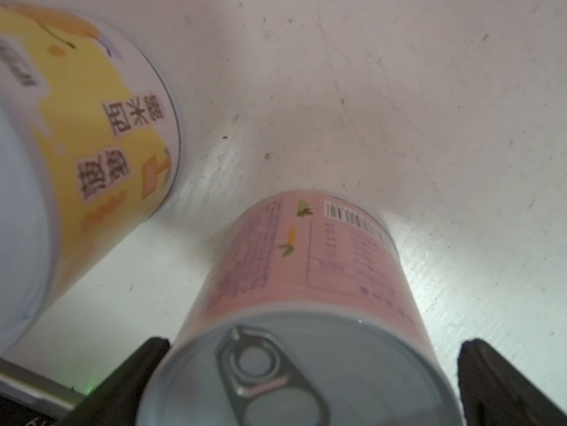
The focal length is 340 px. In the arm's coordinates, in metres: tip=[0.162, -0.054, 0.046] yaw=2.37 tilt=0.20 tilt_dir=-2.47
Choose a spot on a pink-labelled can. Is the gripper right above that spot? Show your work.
Pink-labelled can: at (298, 380)
Where the gripper would land: (314, 358)
Offset right in the image: about -0.004 m
Offset up in the image: about 0.014 m, ignoring height (the point only appears below the landing spot because of the viewpoint)
Image right, in the arm's axes = (cos(yaw), sin(yaw)) = (cos(2.37), sin(2.37)) = (-0.717, 0.697)
Image up, in the arm's axes = (-sin(yaw), cos(yaw)) = (-0.697, -0.717)
Move = offset right * image right + offset up * image up = -0.004 * (-0.717, 0.697) + 0.014 * (-0.697, -0.717) = (-0.007, -0.013) m
New position = tip + move = (0.162, -0.054) + (-0.007, -0.013) = (0.155, -0.067) m
Distance to move = sqrt((-0.007)^2 + (-0.013)^2) = 0.015 m
Lined up (within 0.02 m)? 0.015 < 0.02, so yes
